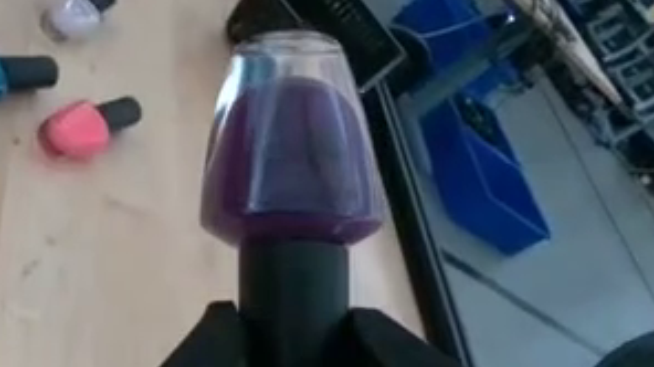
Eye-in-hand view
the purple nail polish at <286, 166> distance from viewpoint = 0.1 m
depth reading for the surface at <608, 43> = 5.3 m
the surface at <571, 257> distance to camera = 4.0 m
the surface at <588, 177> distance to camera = 5.3 m
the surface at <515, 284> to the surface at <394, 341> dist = 3.3 m
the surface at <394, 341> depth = 0.1 m
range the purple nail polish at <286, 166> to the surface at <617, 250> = 5.0 m
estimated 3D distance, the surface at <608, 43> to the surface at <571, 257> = 2.0 m
